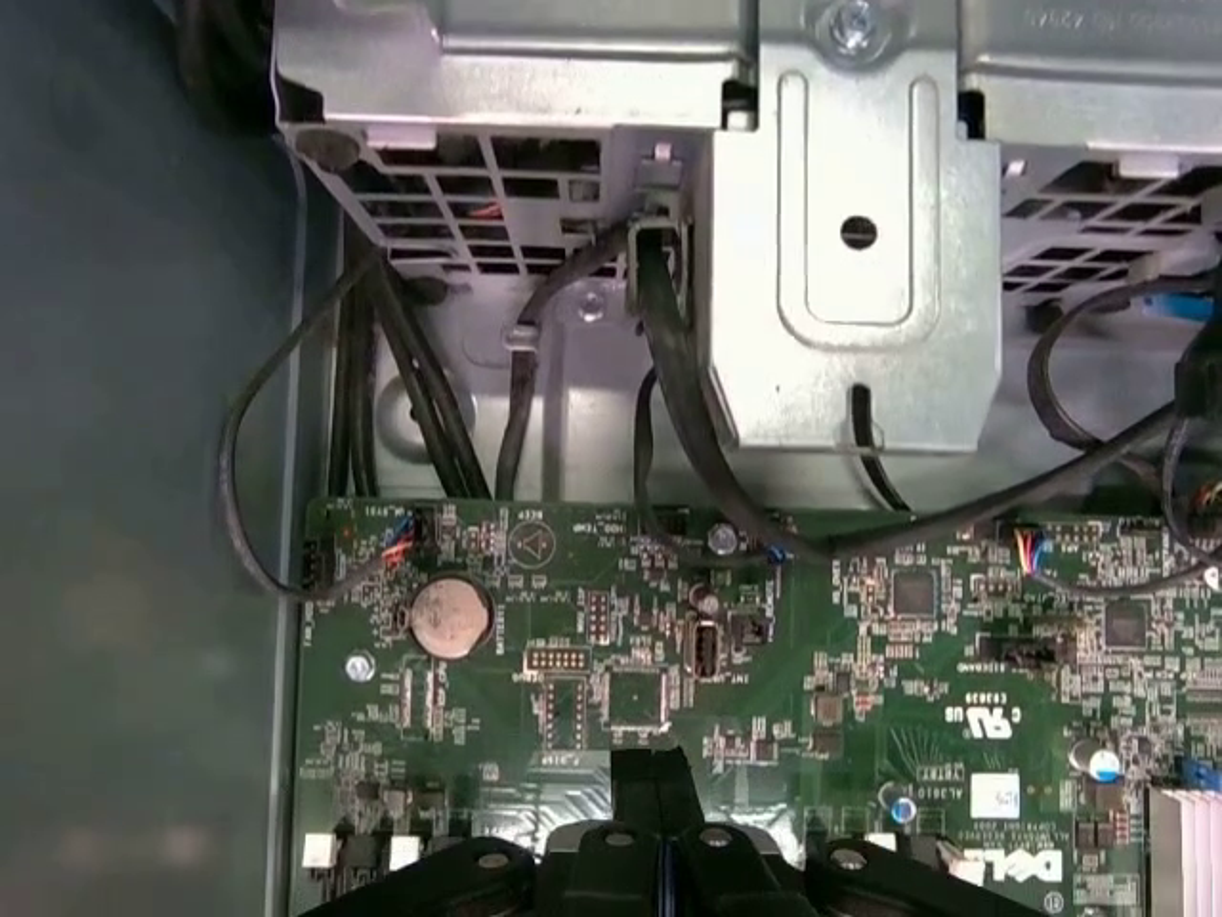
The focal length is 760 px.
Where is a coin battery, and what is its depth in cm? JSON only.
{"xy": [453, 612], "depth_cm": 19.3}
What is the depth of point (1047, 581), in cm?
18.7
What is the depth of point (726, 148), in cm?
12.5
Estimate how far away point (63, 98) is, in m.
0.113
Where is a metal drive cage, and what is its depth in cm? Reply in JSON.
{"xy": [860, 230], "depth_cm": 12.7}
